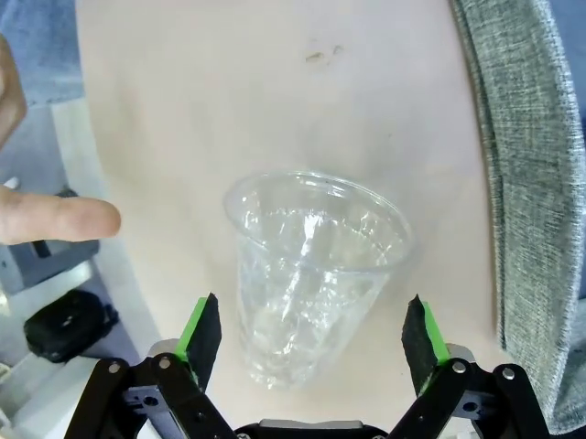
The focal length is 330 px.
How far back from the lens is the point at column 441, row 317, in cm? 20.0 cm
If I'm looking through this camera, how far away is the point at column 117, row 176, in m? 0.214 m
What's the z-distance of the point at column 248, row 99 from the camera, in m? 0.183 m
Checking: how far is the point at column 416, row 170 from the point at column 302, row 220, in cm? 7.2 cm
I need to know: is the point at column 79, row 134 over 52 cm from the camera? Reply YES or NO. YES
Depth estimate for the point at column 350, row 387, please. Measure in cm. 23.1 cm
